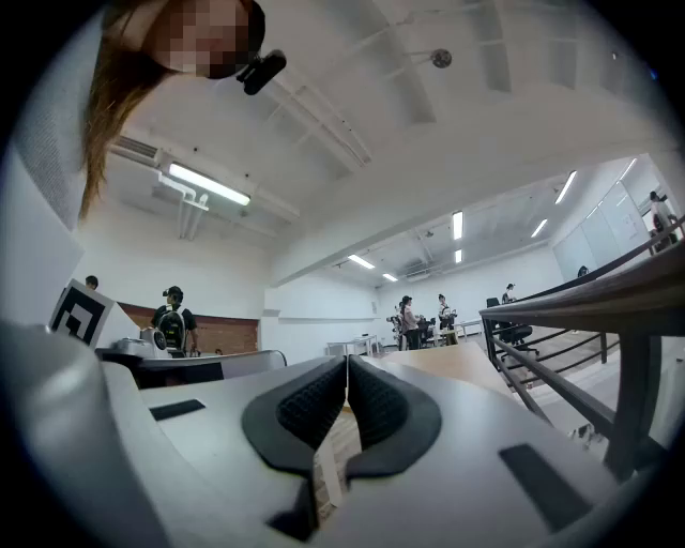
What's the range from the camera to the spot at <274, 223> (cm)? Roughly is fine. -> 354 cm
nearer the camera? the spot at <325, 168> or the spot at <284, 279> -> the spot at <325, 168>
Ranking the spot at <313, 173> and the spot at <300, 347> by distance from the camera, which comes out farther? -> the spot at <300, 347>
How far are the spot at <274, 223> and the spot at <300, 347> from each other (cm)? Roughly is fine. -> 322 cm
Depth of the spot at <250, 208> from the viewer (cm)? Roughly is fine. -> 297 cm
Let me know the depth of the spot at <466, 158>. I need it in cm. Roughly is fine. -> 153 cm
